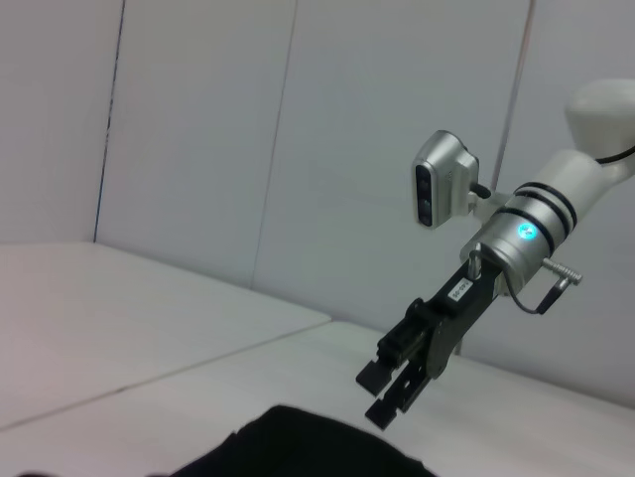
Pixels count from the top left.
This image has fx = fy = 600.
In terms of distance from the camera, does the shirt at (298, 446) exceed point (113, 139)?
a) Yes
b) No
-> b
Point (95, 103) closer than point (574, 263)?
a) Yes
b) No
-> b
Given 61 centimetres, is point (383, 250) nearer the camera than that?
a) Yes
b) No
-> b
Tell me the distance between the camera and point (387, 59).
a) 45.6 centimetres
b) 362.1 centimetres
c) 181.5 centimetres
d) 90.9 centimetres
-> d
How far away does point (230, 39) sit from the point where this was shot?
a) 146.5 centimetres
b) 206.5 centimetres
c) 104.0 centimetres
d) 291.0 centimetres
-> c
Tell me the distance between the camera and point (112, 254).
a) 77.2 centimetres
b) 113.2 centimetres
c) 52.7 centimetres
-> b
Please compute the straight-line distance between point (112, 254) and the shirt at (298, 446).
a) 135.2 centimetres
b) 40.4 centimetres
c) 73.9 centimetres
d) 22.1 centimetres
-> c
